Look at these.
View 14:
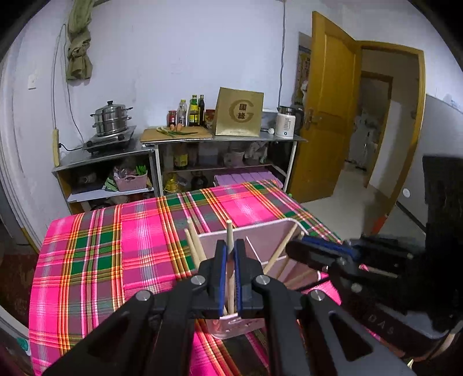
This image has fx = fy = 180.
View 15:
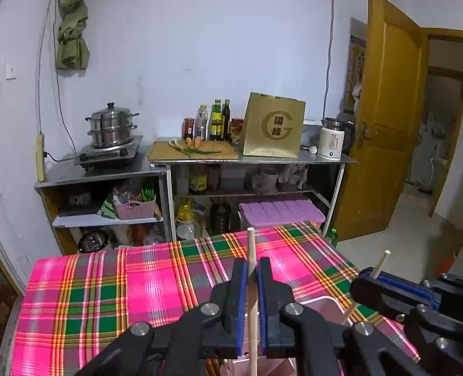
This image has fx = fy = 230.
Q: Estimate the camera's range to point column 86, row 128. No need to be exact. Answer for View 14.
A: It's roughly 102 cm from the lens.
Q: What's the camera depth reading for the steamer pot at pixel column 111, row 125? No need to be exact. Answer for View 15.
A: Maybe 101 cm.
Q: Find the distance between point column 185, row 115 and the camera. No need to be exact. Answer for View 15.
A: That's 138 cm.
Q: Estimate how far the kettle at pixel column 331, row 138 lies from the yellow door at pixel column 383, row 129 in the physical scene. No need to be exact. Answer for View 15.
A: roughly 54 cm
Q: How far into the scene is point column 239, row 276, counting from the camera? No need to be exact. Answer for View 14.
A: Roughly 8 cm from the viewpoint.
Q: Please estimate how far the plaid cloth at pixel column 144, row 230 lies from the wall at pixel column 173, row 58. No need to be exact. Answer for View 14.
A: It's about 134 cm.
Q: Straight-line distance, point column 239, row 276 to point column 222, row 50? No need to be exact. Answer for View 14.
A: I get 160 cm.
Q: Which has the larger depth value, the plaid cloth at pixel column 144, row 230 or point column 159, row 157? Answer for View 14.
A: Point column 159, row 157 lies farther out.
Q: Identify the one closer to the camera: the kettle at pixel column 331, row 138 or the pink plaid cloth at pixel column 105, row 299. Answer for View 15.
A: The pink plaid cloth is nearer the lens.
